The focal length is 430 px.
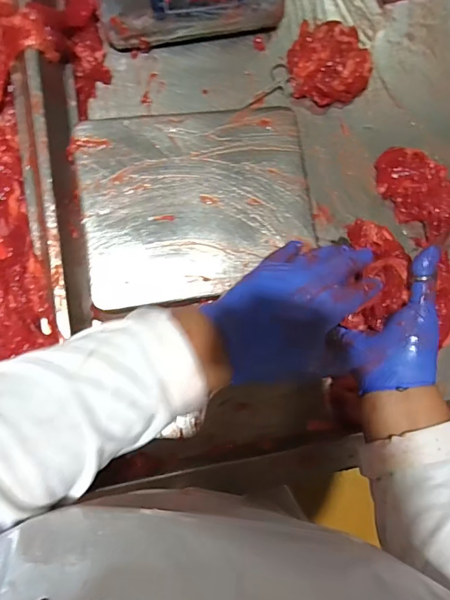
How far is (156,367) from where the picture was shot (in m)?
0.266

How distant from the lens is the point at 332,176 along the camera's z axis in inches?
22.68

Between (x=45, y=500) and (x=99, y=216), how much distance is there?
0.249 m

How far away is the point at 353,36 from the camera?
23.08 inches

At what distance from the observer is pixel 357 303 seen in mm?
352

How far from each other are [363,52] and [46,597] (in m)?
0.663

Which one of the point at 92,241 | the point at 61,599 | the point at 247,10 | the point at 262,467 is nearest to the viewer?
the point at 61,599

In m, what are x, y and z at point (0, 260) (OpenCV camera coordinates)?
(-0.250, -0.044, 0.475)

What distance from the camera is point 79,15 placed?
0.536 meters

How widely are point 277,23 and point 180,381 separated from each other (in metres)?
0.535

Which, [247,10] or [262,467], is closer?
[262,467]

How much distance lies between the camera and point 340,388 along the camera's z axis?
0.533 metres

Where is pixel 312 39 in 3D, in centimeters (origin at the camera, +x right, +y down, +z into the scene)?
(12.0, -35.6, 58.3)

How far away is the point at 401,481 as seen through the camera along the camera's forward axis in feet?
1.145

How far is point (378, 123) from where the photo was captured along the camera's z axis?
590 millimetres

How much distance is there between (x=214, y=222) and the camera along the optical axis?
0.414 m

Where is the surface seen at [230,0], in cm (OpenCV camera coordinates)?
(0.7, -37.1, 52.7)

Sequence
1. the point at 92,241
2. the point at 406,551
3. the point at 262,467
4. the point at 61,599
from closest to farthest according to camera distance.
the point at 61,599 < the point at 406,551 < the point at 92,241 < the point at 262,467

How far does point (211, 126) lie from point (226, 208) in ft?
0.284

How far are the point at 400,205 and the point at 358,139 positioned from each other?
0.353ft

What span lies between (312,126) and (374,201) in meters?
0.132

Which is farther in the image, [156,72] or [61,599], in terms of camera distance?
[156,72]

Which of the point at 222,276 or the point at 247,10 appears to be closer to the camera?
the point at 222,276
